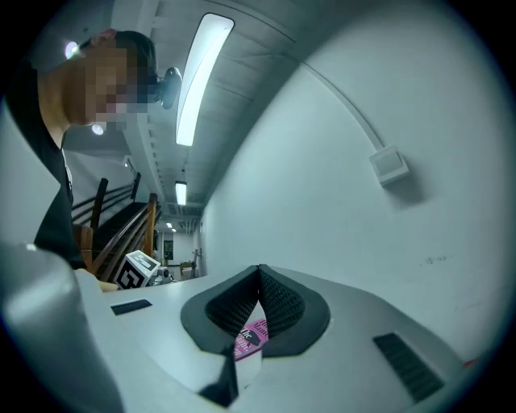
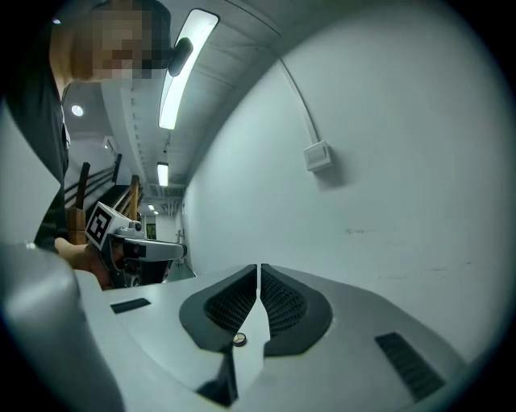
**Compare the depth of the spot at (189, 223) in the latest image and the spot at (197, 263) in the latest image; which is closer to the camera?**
Closer: the spot at (197, 263) in the latest image

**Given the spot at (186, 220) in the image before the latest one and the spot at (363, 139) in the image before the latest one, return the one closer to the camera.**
the spot at (363, 139) in the image before the latest one

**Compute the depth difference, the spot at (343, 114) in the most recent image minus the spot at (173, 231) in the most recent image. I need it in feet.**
Just about -11.6 feet.

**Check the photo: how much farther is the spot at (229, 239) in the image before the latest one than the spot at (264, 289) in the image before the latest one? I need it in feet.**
The spot at (229, 239) in the image before the latest one is farther by 3.8 feet.

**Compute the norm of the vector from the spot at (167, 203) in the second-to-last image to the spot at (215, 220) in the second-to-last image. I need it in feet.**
Around 7.2 feet.

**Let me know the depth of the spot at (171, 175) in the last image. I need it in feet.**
The camera is 9.2 feet from the spot at (171, 175) in the last image.

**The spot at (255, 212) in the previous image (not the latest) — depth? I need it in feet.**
2.8 feet from the camera.

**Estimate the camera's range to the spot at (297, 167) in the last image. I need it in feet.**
1.6 feet, roughly.

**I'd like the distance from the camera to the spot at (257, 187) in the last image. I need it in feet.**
Somewhere near 2.2 feet.

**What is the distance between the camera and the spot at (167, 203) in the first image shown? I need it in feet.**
9.8 feet from the camera.

